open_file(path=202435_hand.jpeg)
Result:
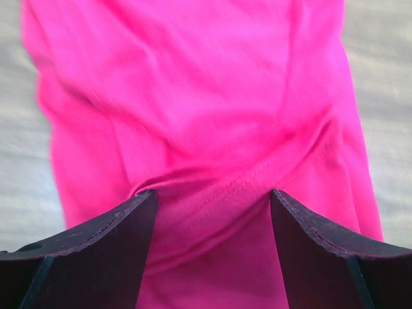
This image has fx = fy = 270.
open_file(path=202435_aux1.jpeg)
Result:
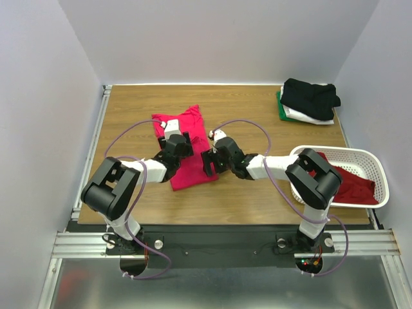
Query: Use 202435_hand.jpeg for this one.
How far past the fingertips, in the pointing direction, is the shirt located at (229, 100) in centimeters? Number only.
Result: 6.2
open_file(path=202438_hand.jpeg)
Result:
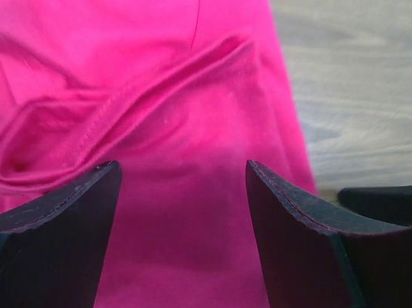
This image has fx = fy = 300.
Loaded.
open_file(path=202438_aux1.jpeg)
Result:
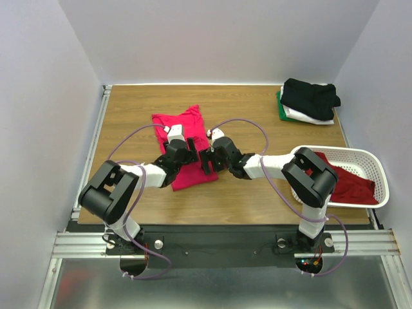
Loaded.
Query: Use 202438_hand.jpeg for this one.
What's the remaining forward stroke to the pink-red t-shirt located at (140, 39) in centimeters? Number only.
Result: 6.9
